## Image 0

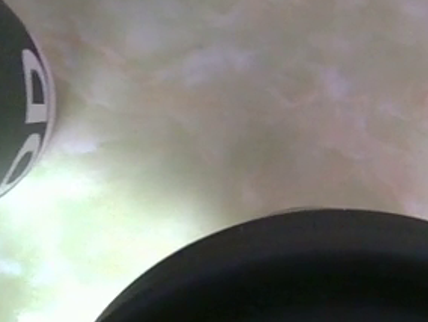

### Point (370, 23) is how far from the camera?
6.8 inches or so.

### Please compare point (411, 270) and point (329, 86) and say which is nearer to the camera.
Should be point (411, 270).

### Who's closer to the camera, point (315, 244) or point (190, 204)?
Going with point (315, 244).

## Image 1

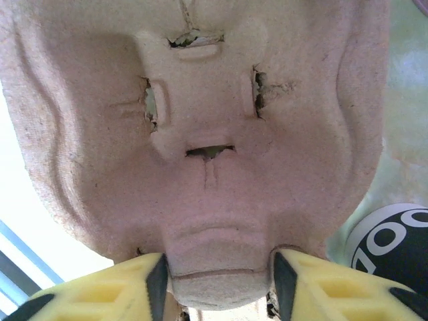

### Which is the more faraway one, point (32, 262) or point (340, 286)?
Point (32, 262) is further.

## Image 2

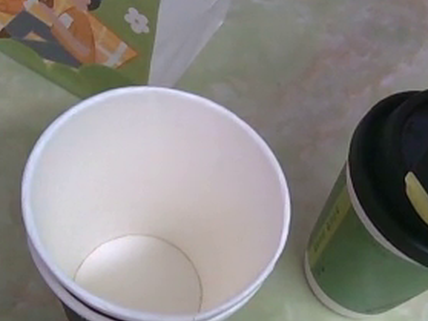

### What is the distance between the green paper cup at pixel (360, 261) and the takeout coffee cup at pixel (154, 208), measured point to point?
They're about 3.9 inches apart.

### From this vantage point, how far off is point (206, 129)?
I'd say 9.4 inches.

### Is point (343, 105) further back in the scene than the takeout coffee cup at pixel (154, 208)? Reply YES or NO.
YES

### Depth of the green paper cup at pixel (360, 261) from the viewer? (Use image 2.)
Maybe 10.6 inches.

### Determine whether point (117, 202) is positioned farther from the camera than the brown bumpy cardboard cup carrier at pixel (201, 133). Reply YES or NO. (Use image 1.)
NO

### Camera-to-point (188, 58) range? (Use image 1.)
4.2 inches from the camera.

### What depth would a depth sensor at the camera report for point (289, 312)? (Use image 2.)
12.9 inches.

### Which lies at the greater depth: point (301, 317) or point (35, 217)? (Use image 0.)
Point (35, 217) is the farther one.

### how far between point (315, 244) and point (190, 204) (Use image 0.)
About 4.4 inches, straight-line.

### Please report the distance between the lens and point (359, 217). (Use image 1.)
Approximately 5.9 inches.

